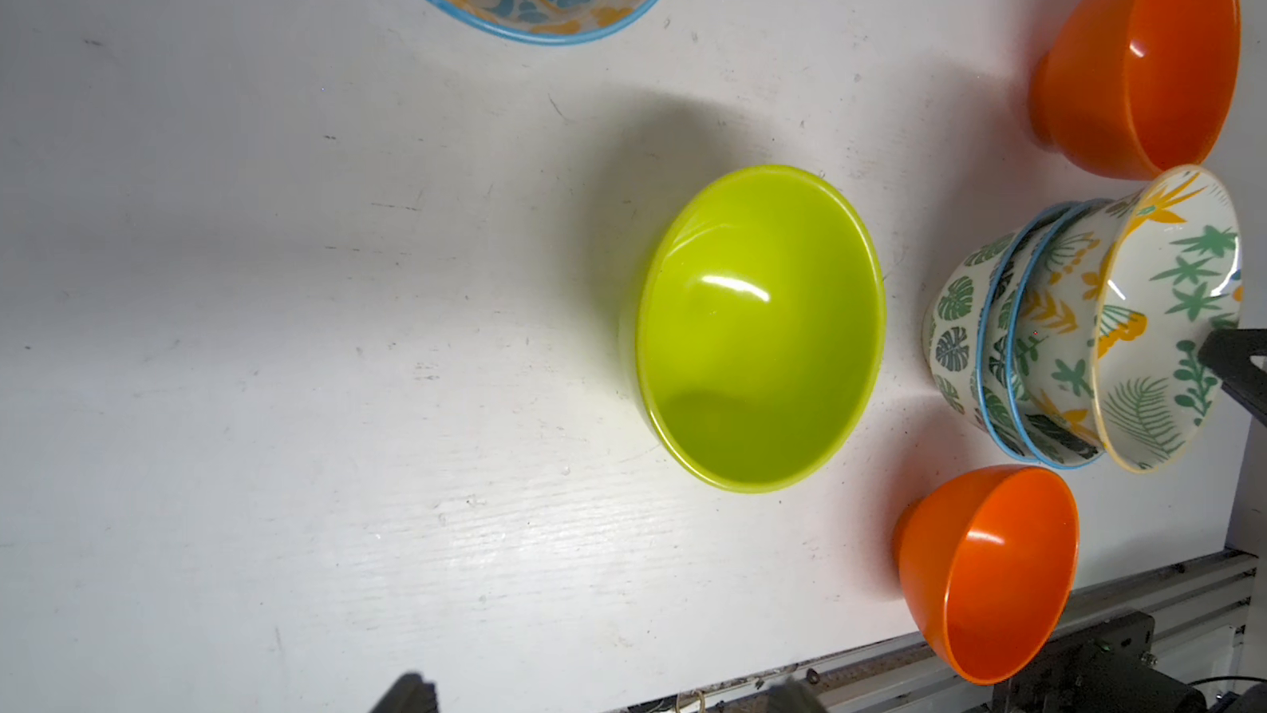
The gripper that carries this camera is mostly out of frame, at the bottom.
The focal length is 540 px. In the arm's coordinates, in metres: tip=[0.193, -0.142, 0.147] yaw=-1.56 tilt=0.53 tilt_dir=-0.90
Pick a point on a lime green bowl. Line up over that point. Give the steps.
Lime green bowl: pixel (762, 310)
Spot straight below the gripper: (466, 482)
Offset right in the image ~ 0.128 m
Offset up in the image ~ 0.064 m
Image right, in the arm's axes = (cos(yaw), sin(yaw)) = (cos(-1.56), sin(-1.56)) = (0.011, -1.000)
Image up, in the arm's axes = (-sin(yaw), cos(yaw)) = (1.000, 0.011)
Move = offset right * image right + offset up * image up = 0.128 * (0.011, -1.000) + 0.064 * (1.000, 0.011) = (0.065, -0.127) m
Target = tip + move = (0.193, -0.142) + (0.065, -0.127) = (0.258, -0.269) m
Distance to move = sqrt(0.065**2 + (-0.127)**2) = 0.143 m
Lined up to begin with (within 0.02 m)? 0.143 >= 0.02, so no
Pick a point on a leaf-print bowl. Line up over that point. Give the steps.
Leaf-print bowl: pixel (1134, 283)
Spot straight below the gripper: (466, 482)
Offset right in the image ~ 0.311 m
Offset up in the image ~ 0.075 m
Image right, in the arm's axes = (cos(yaw), sin(yaw)) = (cos(-1.56), sin(-1.56)) = (0.011, -1.000)
Image up, in the arm's axes = (-sin(yaw), cos(yaw)) = (1.000, 0.011)
Move = offset right * image right + offset up * image up = 0.311 * (0.011, -1.000) + 0.075 * (1.000, 0.011) = (0.078, -0.310) m
Target = tip + move = (0.193, -0.142) + (0.078, -0.310) = (0.271, -0.452) m
Distance to move = sqrt(0.078**2 + (-0.310)**2) = 0.320 m
Lined up to begin with (within 0.02 m)? 0.320 >= 0.02, so no
